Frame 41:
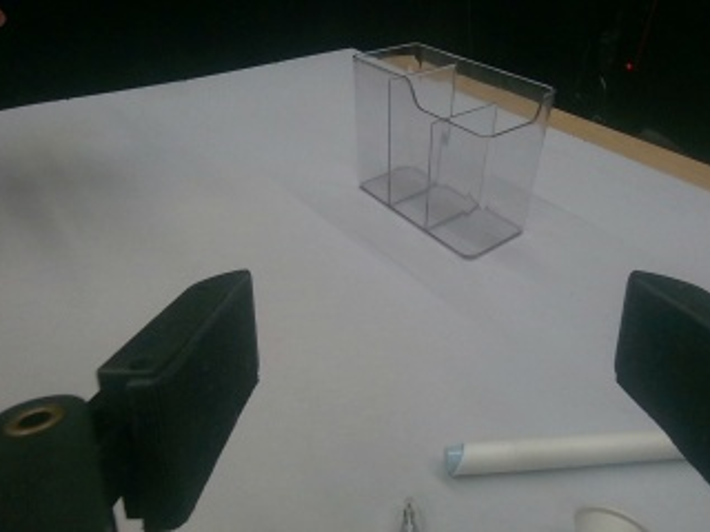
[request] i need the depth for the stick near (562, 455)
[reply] ~196 millimeters.
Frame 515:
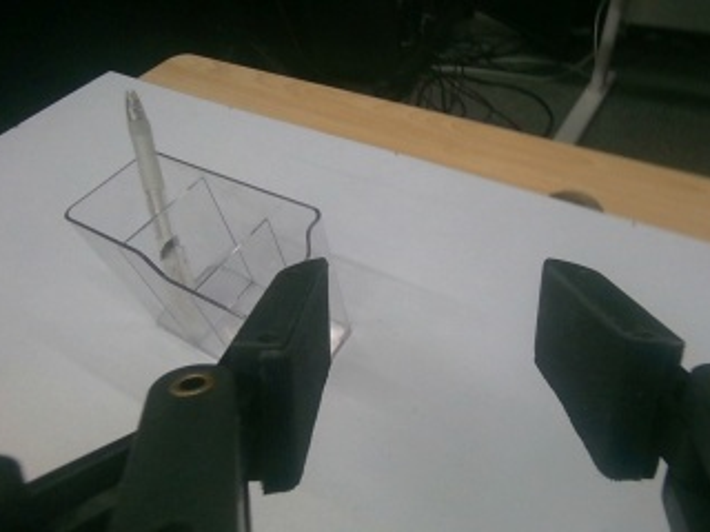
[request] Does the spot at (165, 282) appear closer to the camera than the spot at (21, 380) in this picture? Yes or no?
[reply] Yes.
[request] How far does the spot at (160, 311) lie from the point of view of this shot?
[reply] ~298 millimeters.
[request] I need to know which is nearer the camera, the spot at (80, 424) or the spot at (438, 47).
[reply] The spot at (80, 424).
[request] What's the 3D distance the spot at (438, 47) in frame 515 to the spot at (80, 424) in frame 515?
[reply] ~1901 millimeters.
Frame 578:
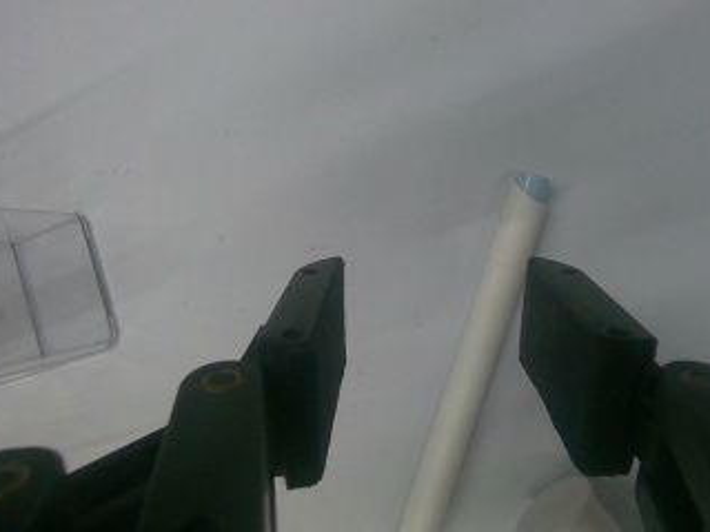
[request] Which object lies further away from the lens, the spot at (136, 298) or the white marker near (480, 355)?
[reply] The spot at (136, 298).
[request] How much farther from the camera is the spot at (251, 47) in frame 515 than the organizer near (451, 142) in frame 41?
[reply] 1078 millimeters.
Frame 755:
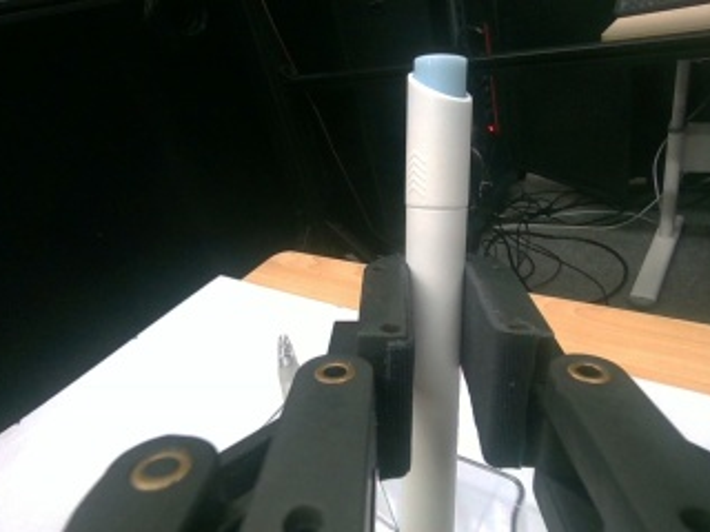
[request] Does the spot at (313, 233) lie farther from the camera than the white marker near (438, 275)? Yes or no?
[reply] Yes.
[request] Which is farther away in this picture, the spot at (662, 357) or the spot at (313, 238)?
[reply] The spot at (313, 238).
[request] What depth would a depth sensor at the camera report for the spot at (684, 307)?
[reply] ~1303 millimeters.
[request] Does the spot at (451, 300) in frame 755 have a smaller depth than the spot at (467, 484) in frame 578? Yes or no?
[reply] Yes.
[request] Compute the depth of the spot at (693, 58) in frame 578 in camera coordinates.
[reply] ~124 millimeters.
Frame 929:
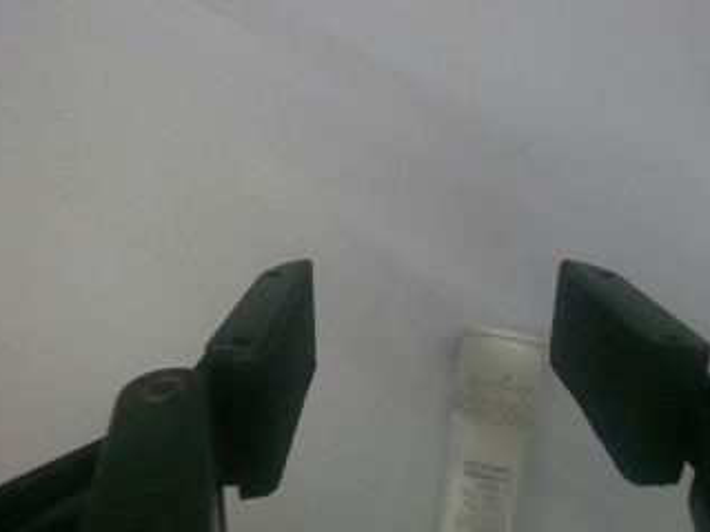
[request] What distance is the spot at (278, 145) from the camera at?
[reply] ~172 millimeters.
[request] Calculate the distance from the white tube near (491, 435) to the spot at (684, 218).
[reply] ~96 millimeters.
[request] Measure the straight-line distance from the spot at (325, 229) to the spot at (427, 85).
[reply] ~64 millimeters.
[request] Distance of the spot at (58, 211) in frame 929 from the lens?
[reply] ~176 millimeters.
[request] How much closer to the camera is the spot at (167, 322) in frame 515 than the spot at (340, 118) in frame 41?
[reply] 196 millimeters.
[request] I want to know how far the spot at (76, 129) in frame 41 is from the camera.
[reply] ~473 millimeters.
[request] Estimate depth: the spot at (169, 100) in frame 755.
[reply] ~1106 millimeters.
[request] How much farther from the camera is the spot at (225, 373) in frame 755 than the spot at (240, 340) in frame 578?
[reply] 268 millimeters.
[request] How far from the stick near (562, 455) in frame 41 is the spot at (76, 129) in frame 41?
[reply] ~495 millimeters.
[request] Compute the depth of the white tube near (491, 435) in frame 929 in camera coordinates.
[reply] ~128 millimeters.
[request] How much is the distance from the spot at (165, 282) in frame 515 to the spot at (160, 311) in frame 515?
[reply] ~67 millimeters.
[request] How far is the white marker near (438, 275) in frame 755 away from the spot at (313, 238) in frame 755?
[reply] ~1355 millimeters.
